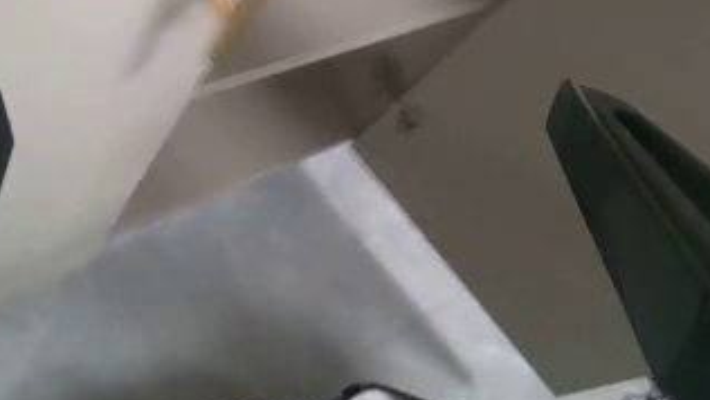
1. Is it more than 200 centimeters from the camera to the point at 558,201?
no
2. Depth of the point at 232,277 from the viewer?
About 92.8 centimeters from the camera.
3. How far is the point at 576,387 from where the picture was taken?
I'd say 93.3 centimeters.
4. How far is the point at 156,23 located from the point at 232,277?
approx 63.0 centimeters
